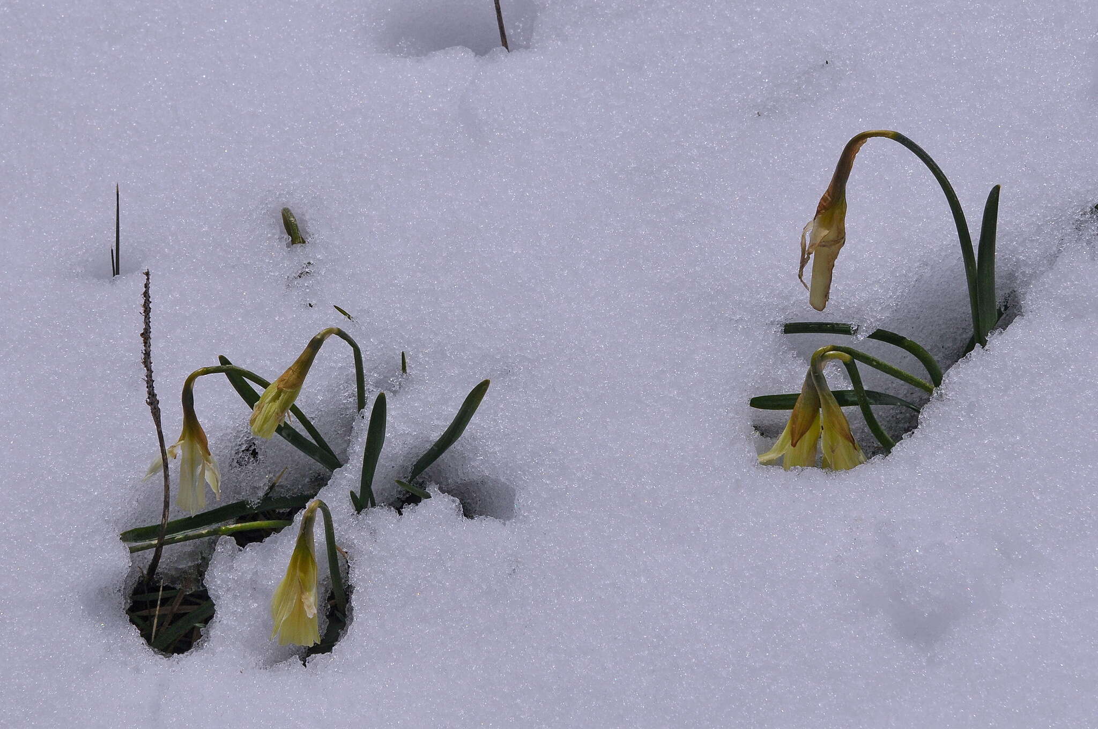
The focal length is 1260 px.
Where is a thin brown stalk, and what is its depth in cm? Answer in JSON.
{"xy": [158, 427], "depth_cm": 41.9}
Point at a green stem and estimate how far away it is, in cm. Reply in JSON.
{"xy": [954, 211], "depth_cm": 45.3}
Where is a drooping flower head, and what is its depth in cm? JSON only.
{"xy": [830, 224], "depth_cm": 43.2}
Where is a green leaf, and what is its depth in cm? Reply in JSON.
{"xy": [217, 516], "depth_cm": 47.5}
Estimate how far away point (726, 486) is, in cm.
44.7
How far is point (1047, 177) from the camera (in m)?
0.498
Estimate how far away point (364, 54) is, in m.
0.603
